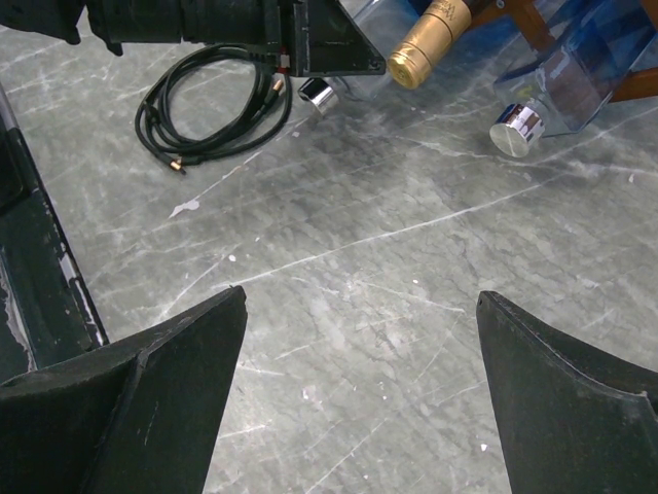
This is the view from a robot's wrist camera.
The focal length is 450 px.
> Tell me the width of the silver cap at (517,129) in the real world. Give it in cm. Roughly is fine.
The span of the silver cap at (517,129) from edge to edge is 3 cm.
> From the bottle at (554,92), how far is the silver cap at (517,129)? Give it in cm. Roughly is fine.
The distance separating the bottle at (554,92) and the silver cap at (517,129) is roughly 4 cm.
